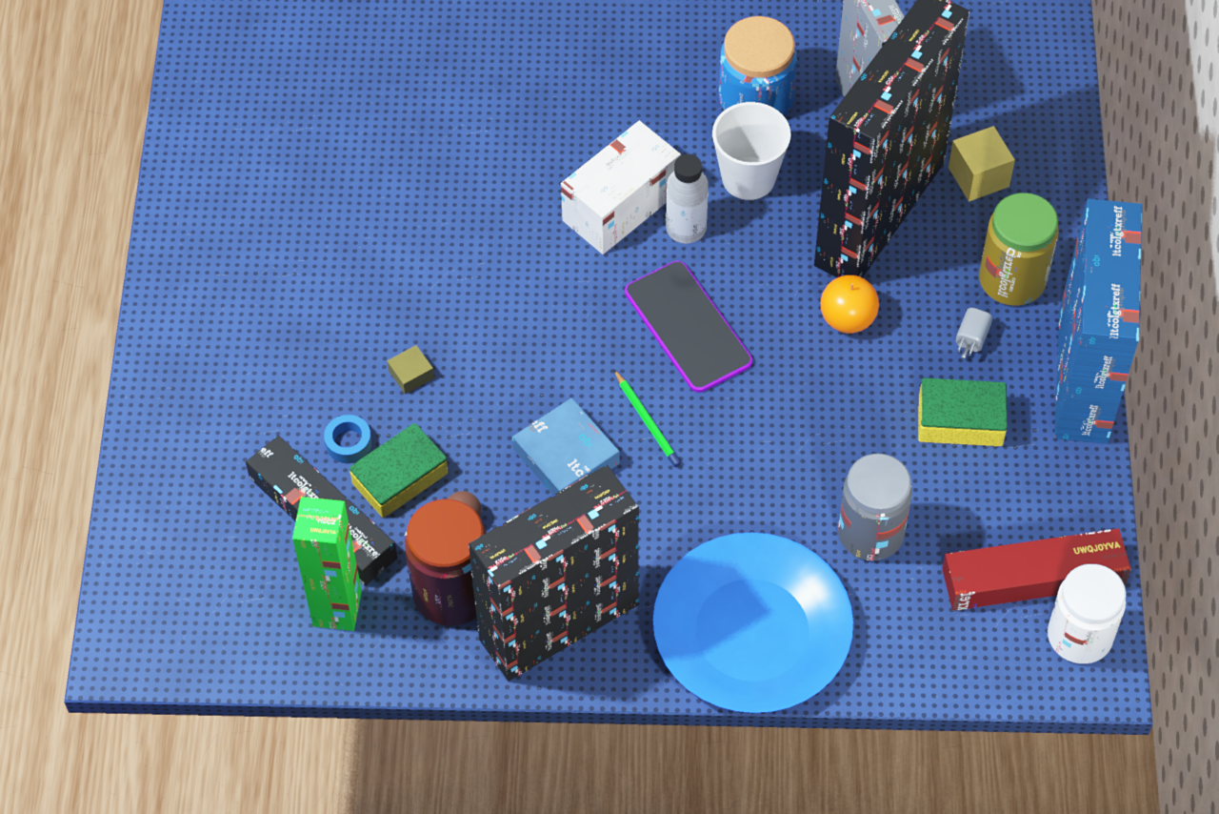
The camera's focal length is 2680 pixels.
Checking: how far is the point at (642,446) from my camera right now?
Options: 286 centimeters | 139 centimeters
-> 286 centimeters
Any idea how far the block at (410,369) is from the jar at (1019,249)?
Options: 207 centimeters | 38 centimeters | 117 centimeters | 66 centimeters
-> 66 centimeters
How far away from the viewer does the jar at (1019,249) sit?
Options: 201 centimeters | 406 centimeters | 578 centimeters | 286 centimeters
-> 286 centimeters
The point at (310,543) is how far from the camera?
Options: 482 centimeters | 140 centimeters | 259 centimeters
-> 259 centimeters
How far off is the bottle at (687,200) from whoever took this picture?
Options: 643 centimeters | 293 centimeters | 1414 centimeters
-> 293 centimeters
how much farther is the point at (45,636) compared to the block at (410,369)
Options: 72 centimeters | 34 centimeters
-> 72 centimeters
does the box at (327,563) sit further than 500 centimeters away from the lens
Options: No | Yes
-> No
